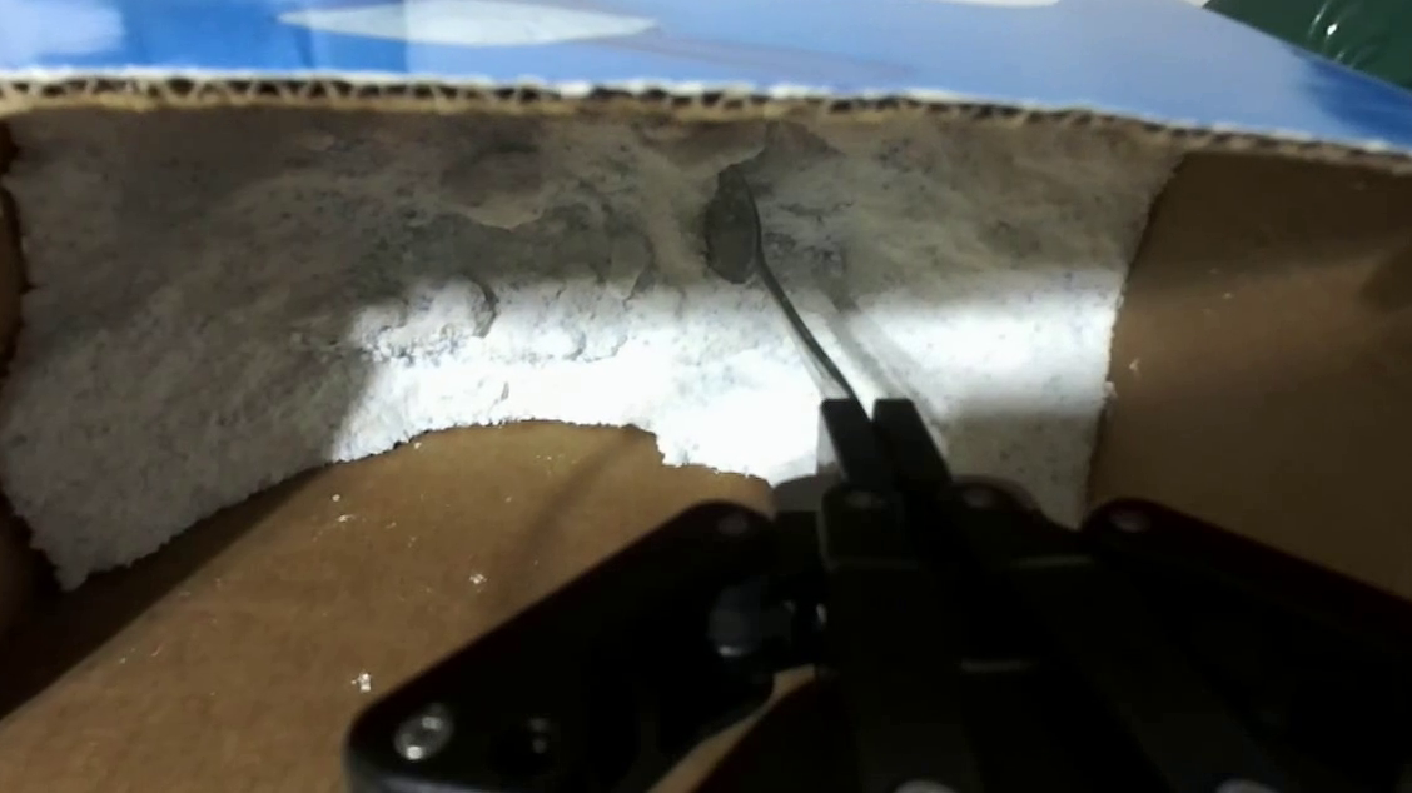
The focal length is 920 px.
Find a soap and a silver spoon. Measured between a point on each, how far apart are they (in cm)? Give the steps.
Soap: at (563, 324), depth ≈ 30.3 cm
Silver spoon: at (732, 230), depth ≈ 28.2 cm
Gap across the image ≈ 6.2 cm
Depth gap = 30.3 − 28.2 = 2.1 cm
Total distance = √(gap across the image² + depth gap²) = √(6.2² + 2.1²) = 6.5 cm
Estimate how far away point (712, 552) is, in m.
0.114
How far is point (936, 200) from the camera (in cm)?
25.8
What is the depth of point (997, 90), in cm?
11.1
